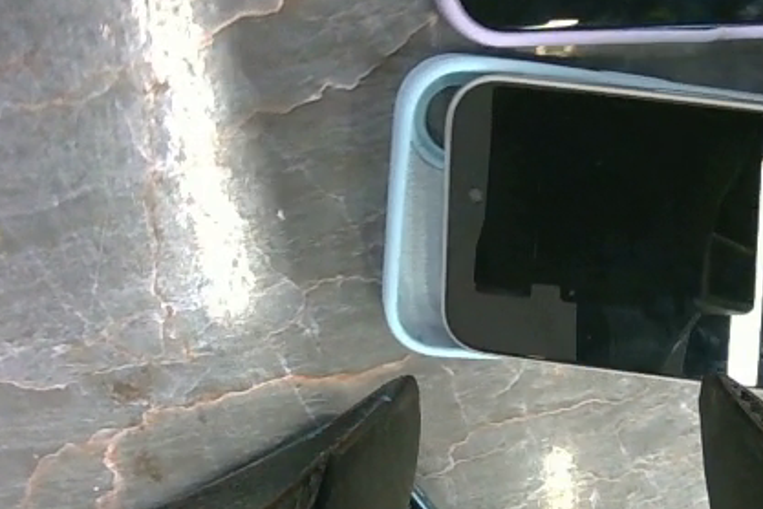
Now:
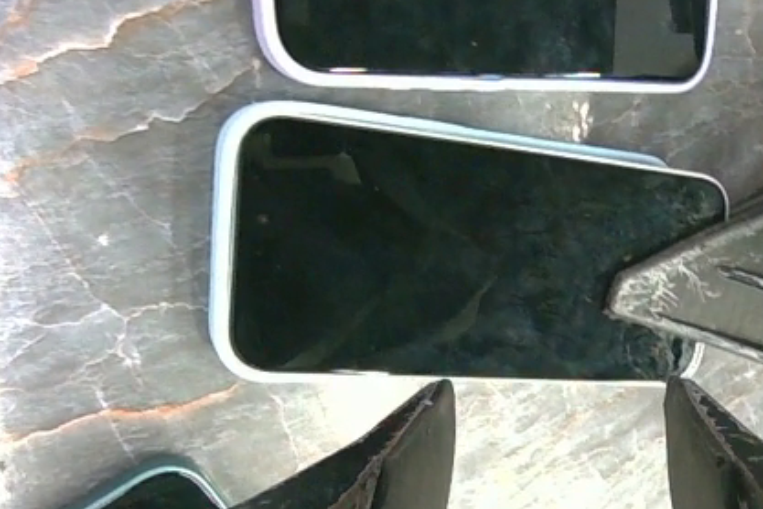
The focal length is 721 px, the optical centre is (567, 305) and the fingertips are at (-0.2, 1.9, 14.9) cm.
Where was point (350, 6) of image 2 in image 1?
out of view
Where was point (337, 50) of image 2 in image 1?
[522, 3]
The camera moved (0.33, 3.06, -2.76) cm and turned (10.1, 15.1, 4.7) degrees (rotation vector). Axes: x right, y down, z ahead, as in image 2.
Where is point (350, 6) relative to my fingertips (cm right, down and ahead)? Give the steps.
Match in image 1: out of view, so can't triangulate
Depth by eye: about 18.5 cm
Right of the camera = (x - centre x) * depth / focal length = (350 - 567) * 18.5 / 721 = -5.6 cm
Down from the camera = (y - centre y) * depth / focal length = (6 - 305) * 18.5 / 721 = -7.7 cm
From the fingertips = (right, down, depth) - fingertips = (-5.6, -7.7, 18.5) - (-0.2, 1.9, 14.9) = (-5.4, -9.6, 3.6) cm
Between the fingers? no
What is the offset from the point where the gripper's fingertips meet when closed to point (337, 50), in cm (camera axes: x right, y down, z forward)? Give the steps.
Match in image 1: (522, 3)
Lens distortion: small
With the camera's turn undone = (522, 3) rotated by (-10.1, -15.1, -4.7) degrees = (311, 144)
Shift in y = 144 - 50 = 94 px
Pixels from centre = 144 - 305 = -161 px
Depth = (focal length * move down - pixels from centre * move ahead) / shift = (721 * 3.06 - (-161) * (-2.76)) / 94 = (2206.26 - 444.36) / 94 = 1761.9 / 94 = 18.7 cm
Right of the camera = (x - centre x) * depth / focal length = (337 - 567) * 18.7 / 721 = -6.0 cm
Down from the camera = (y - centre y) * depth / focal length = (50 - 305) * 18.7 / 721 = -6.6 cm
From the fingertips = (right, down, depth) - fingertips = (-6.0, -6.6, 18.7) - (-0.2, 1.9, 14.9) = (-5.8, -8.5, 3.8) cm
Between the fingers? no
